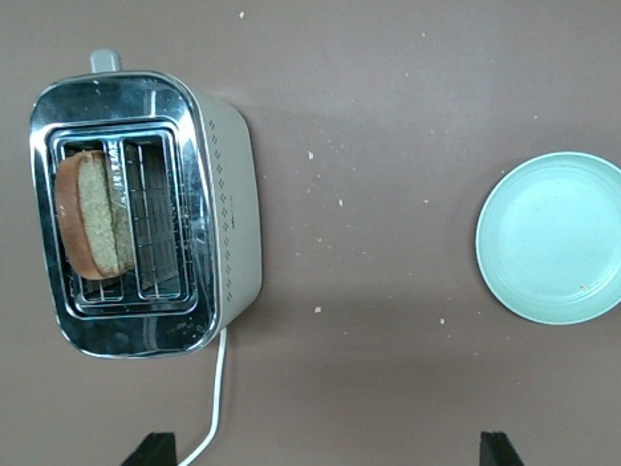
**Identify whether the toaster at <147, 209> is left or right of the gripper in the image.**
Looks like left.

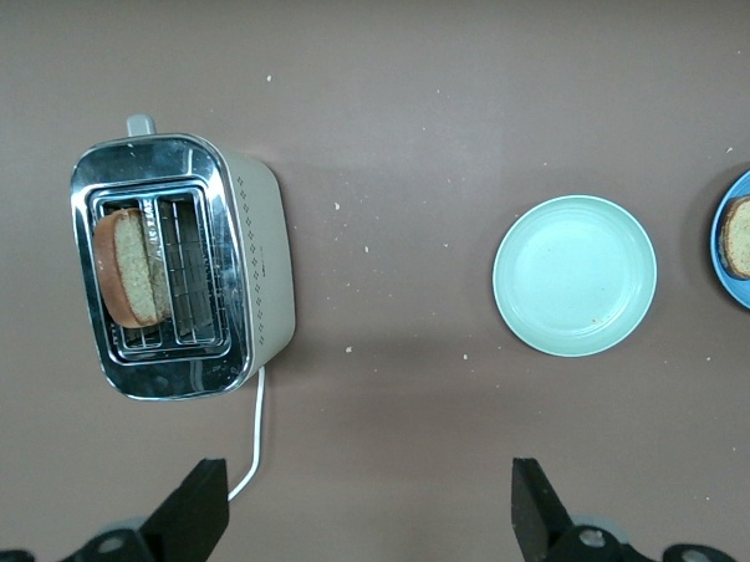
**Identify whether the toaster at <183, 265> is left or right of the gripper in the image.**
Looks like left.

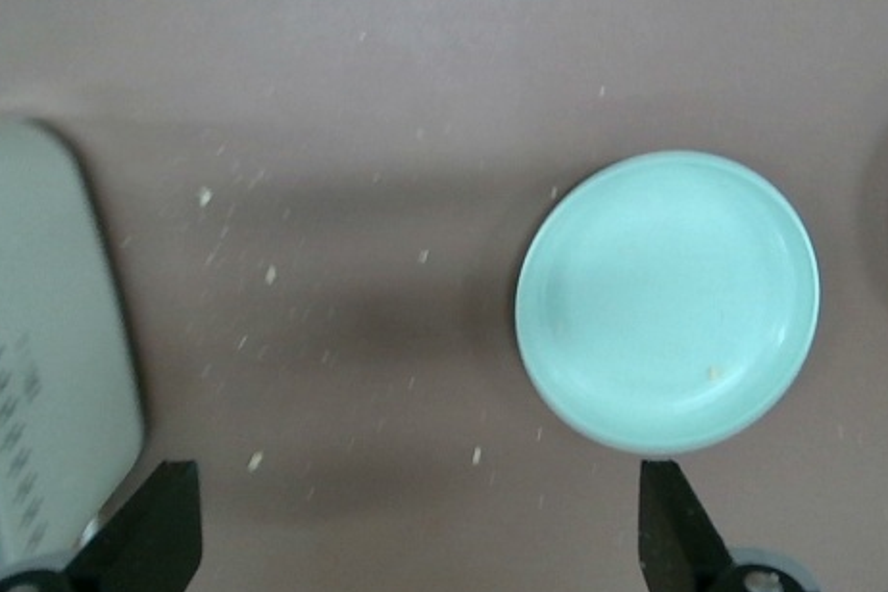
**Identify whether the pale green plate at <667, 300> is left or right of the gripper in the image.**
Looks like right.

